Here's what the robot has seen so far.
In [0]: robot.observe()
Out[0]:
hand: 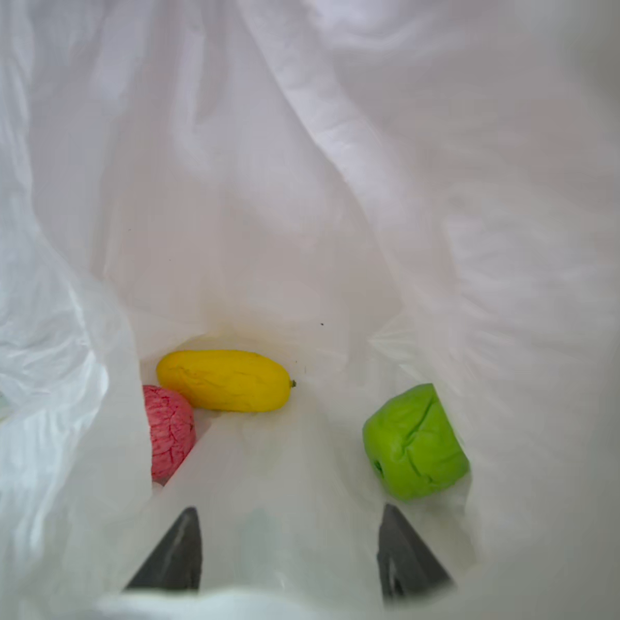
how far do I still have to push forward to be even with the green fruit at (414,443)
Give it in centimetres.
Around 10.9cm.
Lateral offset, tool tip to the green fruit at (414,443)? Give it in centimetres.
8.4cm to the right.
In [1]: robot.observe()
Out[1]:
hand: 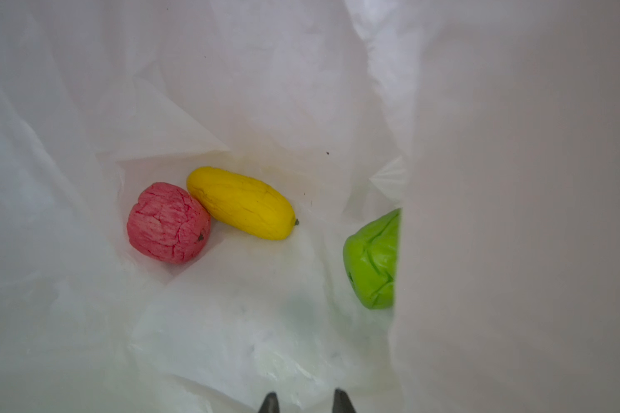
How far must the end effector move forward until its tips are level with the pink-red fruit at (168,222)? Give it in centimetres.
Around 16.5cm.
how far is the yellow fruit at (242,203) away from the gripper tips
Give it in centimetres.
Around 20.7cm.
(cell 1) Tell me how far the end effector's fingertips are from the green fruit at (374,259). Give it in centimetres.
Around 15.4cm.
